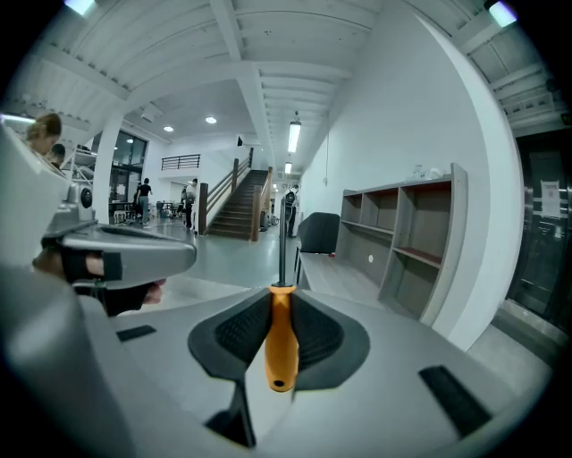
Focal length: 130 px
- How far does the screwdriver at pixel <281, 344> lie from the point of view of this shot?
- 96 millimetres from the camera.
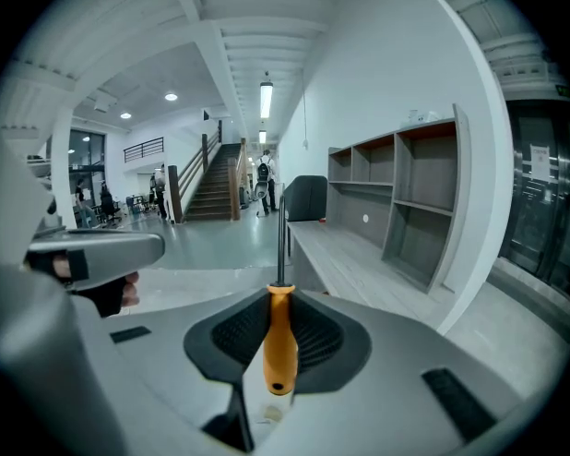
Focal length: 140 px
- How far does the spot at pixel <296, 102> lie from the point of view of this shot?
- 1899 millimetres from the camera.
